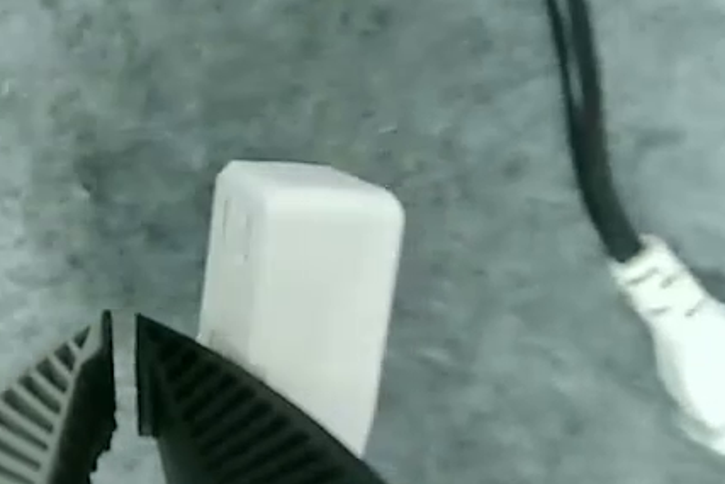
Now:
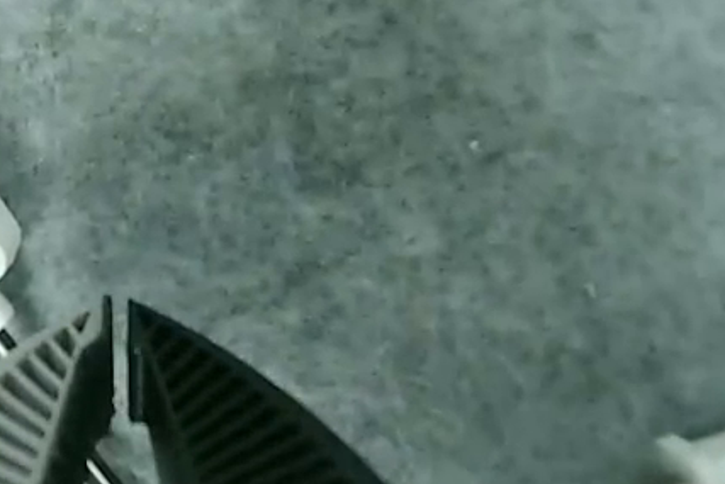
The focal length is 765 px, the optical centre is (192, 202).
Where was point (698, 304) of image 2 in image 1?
out of view
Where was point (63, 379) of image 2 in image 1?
on the gripper
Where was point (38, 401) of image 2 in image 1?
on the gripper
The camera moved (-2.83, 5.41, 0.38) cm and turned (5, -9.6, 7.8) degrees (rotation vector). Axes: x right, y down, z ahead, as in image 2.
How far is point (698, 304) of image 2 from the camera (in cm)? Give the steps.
Same point in image 1: out of view, so can't triangulate
Depth by eye ≈ 12.8 cm
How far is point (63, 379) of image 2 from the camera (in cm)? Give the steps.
Same point in image 1: it moves with the camera, so can't triangulate
Depth by eye ≈ 10.4 cm
